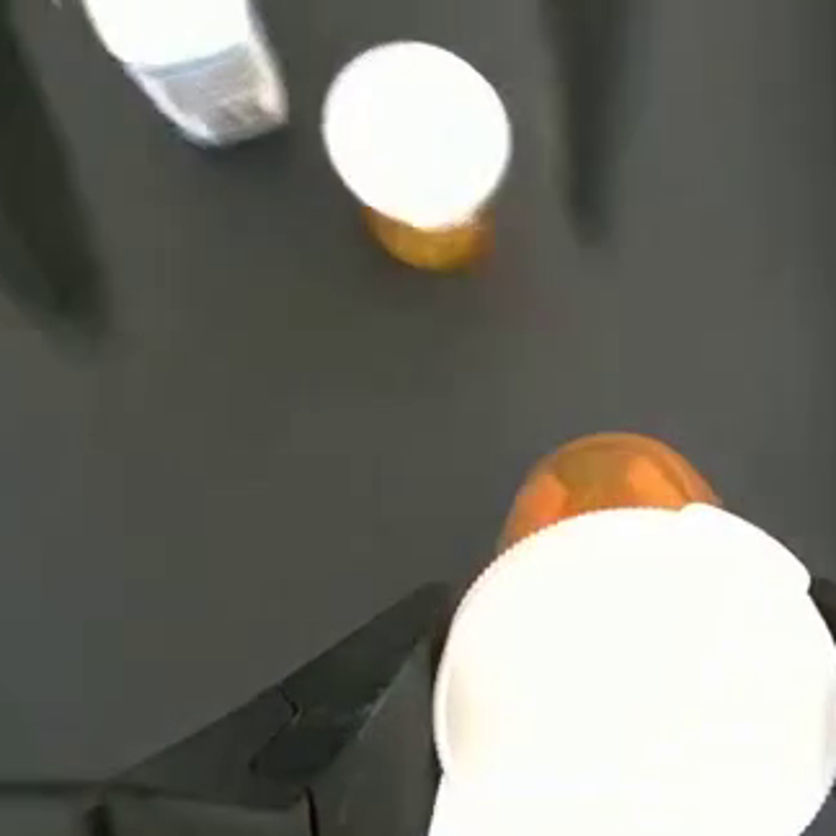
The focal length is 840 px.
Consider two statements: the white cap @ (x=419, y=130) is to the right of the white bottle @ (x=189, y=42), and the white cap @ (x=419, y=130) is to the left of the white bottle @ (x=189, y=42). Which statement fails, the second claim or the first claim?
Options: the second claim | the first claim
the second claim

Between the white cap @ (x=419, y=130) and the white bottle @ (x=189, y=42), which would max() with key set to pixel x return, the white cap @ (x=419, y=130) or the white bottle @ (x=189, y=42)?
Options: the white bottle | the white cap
the white cap

